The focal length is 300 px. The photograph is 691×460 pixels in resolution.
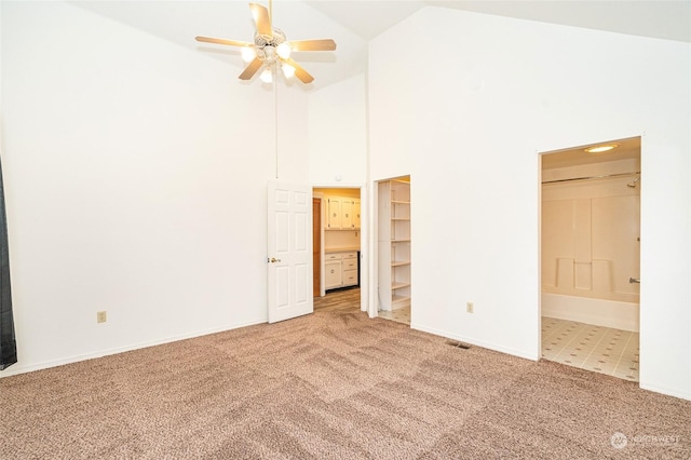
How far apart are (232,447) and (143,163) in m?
3.15

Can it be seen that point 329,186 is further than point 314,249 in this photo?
No

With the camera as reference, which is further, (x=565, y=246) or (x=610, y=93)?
(x=565, y=246)

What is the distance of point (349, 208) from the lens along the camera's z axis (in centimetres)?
710

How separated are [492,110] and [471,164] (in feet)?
1.96

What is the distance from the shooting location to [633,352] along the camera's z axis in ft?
10.5

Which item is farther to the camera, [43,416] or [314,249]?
[314,249]

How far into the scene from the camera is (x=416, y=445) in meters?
1.86

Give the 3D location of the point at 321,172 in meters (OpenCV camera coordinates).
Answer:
(-0.41, -0.98, 5.13)

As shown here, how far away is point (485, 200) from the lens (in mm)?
3369

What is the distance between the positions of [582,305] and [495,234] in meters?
2.38

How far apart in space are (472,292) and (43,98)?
16.0 feet

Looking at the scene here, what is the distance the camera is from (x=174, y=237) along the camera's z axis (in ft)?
12.3

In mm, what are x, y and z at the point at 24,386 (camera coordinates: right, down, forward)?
(-2789, 1355, 2635)

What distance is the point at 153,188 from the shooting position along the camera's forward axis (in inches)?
141

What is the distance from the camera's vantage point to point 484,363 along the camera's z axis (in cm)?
300

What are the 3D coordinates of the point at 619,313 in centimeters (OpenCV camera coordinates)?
(369, 113, 409)

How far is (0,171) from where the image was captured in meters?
2.67

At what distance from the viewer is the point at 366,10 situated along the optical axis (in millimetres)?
3693

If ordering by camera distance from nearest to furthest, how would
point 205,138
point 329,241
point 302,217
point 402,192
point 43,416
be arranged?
point 43,416, point 205,138, point 302,217, point 402,192, point 329,241

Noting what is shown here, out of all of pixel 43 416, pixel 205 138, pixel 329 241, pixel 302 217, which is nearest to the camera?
pixel 43 416

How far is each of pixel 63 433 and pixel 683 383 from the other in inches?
176

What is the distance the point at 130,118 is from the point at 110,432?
3.09 metres
